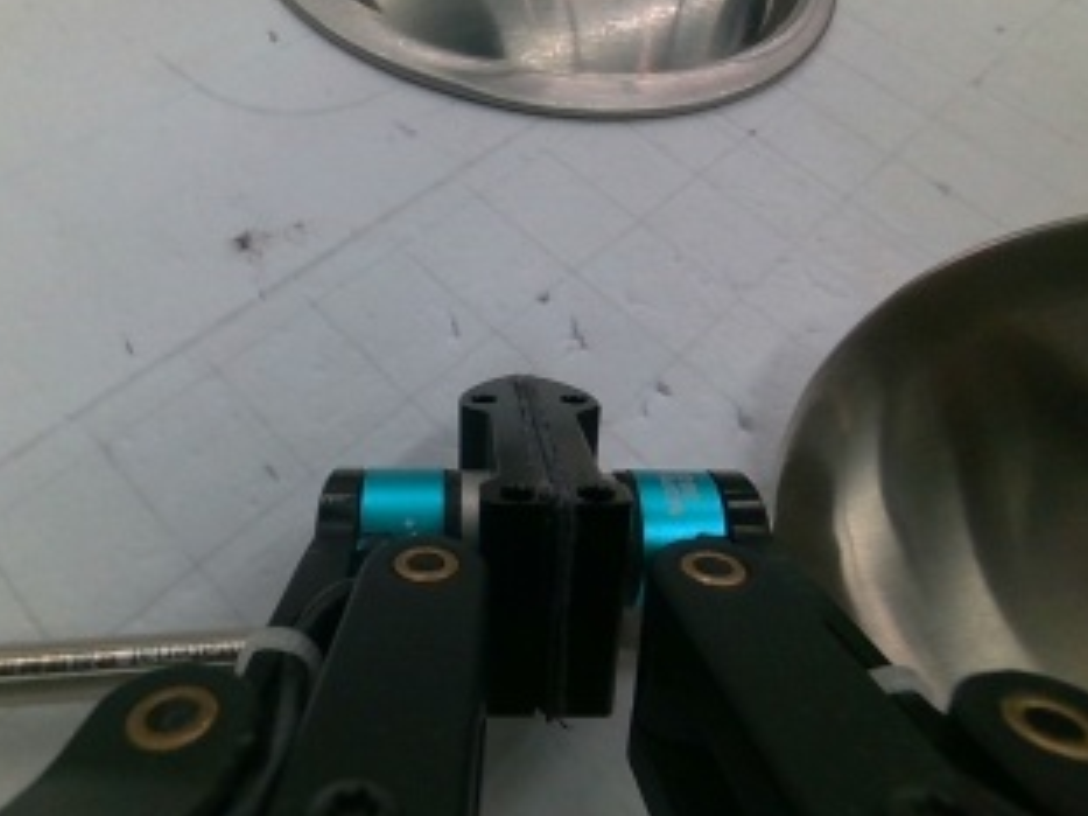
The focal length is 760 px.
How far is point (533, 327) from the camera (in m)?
0.128
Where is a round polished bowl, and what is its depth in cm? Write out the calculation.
Location: (557, 50)
Edges: (358, 54), (806, 54)
Apparent span = 806 - 358 = 448 px
Actual span ~ 10.2 cm
Depth = focal length * actual span / apparent span = 760 * 10.2 / 448 = 17.3 cm
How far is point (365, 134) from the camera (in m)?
0.148
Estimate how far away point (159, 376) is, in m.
0.116
